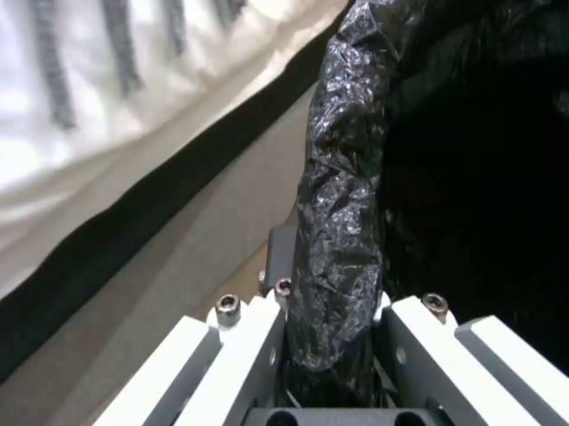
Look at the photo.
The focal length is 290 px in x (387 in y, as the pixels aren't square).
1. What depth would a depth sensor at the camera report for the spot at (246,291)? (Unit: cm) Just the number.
53.9
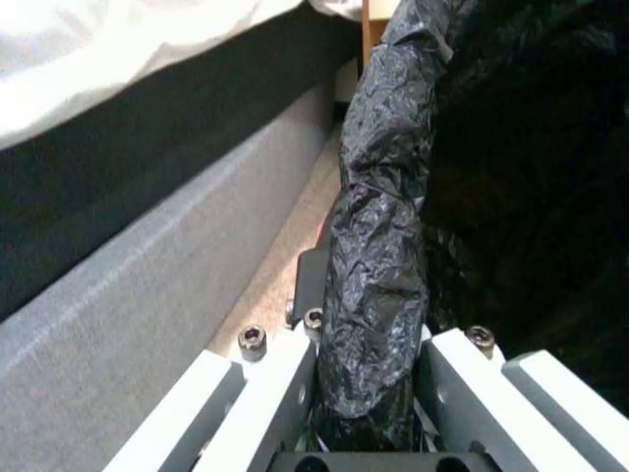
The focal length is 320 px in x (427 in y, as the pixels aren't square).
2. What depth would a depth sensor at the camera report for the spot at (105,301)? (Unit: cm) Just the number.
32.9
